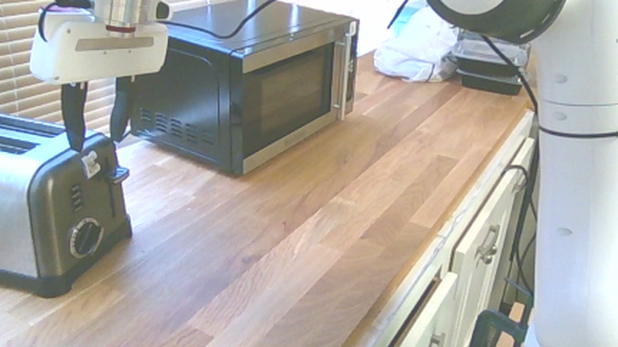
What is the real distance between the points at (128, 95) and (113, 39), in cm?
9.3
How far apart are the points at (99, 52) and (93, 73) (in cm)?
2.8
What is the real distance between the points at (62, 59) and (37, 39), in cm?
3.2
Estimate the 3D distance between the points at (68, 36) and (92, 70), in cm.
6.1
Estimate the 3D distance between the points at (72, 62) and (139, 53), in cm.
11.4
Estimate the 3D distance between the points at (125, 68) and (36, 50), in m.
0.121
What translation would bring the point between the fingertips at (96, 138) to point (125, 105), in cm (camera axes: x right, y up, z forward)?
3.1, 4.7, 1.8
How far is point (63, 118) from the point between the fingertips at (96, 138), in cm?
6.1
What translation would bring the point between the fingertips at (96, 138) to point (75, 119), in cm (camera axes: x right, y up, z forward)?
0.4, 2.1, -6.0
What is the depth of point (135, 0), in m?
0.686
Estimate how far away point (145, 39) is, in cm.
76.8
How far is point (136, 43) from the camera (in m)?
0.754
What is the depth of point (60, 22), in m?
0.629
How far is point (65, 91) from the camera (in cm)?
68.9
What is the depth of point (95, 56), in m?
0.688
